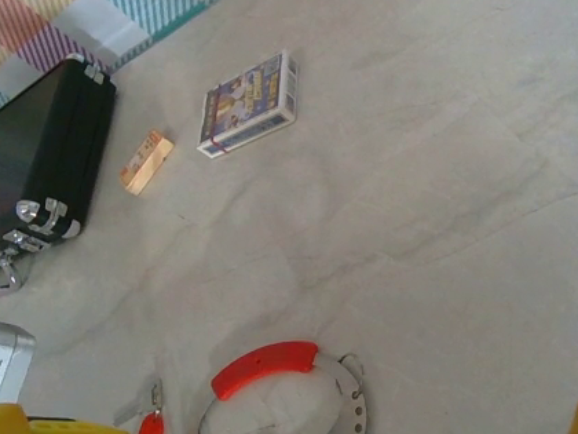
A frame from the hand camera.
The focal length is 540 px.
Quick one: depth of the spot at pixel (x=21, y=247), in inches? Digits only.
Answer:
22.1
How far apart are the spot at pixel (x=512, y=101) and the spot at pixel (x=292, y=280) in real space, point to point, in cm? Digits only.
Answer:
16.5
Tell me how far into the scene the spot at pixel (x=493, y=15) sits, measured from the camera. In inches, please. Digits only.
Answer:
12.9
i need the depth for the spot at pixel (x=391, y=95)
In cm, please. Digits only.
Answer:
35.3
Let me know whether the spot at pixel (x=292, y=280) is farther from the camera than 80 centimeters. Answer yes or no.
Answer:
No
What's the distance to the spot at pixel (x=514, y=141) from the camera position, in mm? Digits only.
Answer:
283
